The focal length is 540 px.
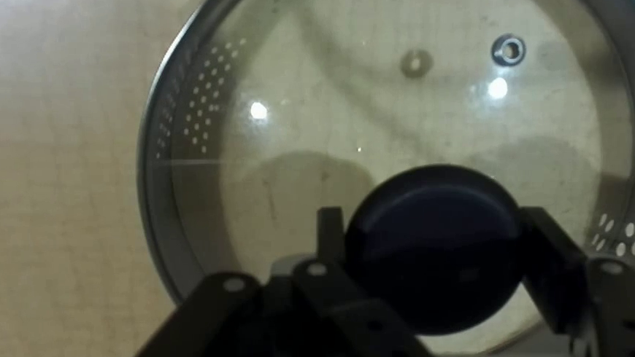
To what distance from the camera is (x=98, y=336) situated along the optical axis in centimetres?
26.2

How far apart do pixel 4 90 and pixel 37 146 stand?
0.026 m

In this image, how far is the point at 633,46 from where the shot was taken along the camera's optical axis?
20.4 centimetres

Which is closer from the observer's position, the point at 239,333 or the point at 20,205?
the point at 239,333

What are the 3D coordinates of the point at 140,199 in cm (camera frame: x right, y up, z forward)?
(-7.0, -0.8, 21.5)

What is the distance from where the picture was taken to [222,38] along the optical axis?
21.4cm

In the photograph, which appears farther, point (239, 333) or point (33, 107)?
point (33, 107)

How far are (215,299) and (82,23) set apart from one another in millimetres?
155

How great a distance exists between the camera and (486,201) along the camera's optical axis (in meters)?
0.145

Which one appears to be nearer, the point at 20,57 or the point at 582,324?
the point at 582,324

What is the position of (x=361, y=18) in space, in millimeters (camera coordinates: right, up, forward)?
(18, 63, 212)

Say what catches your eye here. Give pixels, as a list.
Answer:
- glass lid [414,130]

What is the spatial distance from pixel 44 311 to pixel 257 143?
134 millimetres

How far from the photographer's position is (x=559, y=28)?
210mm

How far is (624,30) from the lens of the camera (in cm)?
20.3

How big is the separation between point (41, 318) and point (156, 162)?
10.7 cm

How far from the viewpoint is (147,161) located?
0.704 ft

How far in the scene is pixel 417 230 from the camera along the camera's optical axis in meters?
0.147
